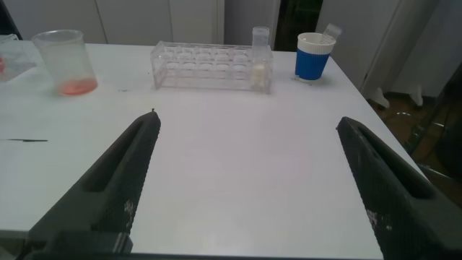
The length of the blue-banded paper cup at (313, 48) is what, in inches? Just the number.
4.1
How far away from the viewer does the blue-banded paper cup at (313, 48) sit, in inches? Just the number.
18.5
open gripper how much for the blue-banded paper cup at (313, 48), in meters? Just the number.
0.064
